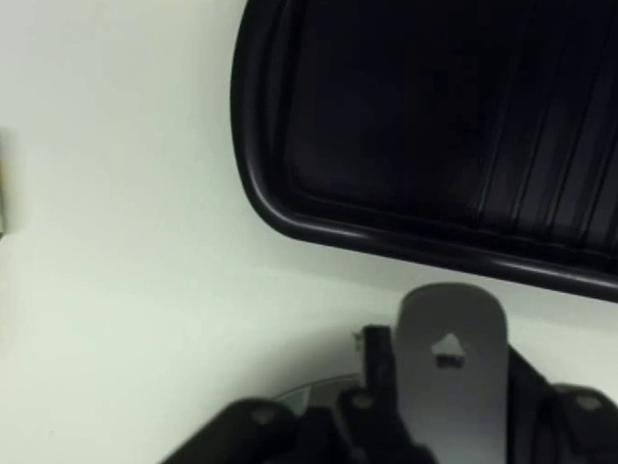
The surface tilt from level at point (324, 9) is 1 deg.
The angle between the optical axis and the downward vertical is 16 deg.
